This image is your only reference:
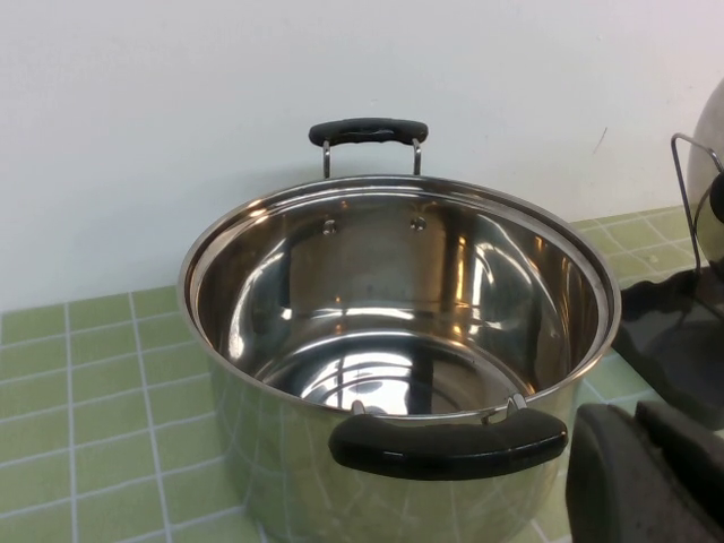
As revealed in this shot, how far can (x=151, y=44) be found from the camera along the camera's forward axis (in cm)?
46.8

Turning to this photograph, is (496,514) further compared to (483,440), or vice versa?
(496,514)

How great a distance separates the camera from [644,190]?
69.0cm

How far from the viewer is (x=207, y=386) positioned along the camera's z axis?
0.520 m

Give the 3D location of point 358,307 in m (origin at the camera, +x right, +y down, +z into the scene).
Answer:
(0.000, 0.021, 0.532)

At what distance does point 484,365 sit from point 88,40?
1.160 feet

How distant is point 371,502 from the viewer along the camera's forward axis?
33.8 cm

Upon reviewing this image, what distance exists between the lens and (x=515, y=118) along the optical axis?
1.945ft

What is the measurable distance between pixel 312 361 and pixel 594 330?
0.226 m

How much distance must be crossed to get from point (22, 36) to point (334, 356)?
0.305 metres

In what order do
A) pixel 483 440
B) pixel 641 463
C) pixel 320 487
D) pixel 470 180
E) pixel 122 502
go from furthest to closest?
1. pixel 470 180
2. pixel 122 502
3. pixel 320 487
4. pixel 483 440
5. pixel 641 463

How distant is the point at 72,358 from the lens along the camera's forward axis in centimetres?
54.7

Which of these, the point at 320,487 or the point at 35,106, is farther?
the point at 35,106

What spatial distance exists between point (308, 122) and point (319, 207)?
3.53 inches

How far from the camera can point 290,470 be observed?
34.5cm

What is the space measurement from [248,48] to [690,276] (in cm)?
41.7

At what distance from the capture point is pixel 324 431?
1.014 feet

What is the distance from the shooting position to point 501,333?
0.489 metres

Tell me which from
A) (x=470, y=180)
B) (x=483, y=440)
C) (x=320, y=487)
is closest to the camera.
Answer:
(x=483, y=440)

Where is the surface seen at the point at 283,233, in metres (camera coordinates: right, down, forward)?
(-0.052, -0.033, 0.481)

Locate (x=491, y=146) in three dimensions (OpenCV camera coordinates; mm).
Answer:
(118, -119, 605)

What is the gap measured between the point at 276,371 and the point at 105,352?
150mm

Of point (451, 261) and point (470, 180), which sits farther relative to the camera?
point (470, 180)
